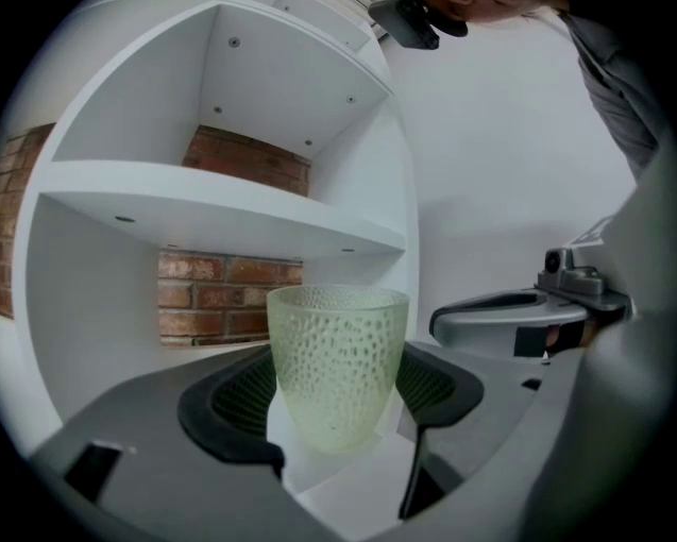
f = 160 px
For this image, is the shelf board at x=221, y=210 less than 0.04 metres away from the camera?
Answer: no
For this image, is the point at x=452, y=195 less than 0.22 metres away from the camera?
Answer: no
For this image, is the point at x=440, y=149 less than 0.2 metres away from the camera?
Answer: no
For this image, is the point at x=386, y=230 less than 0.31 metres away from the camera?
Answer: yes
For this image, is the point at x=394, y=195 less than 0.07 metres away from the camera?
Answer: no
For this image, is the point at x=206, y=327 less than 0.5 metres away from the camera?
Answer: yes
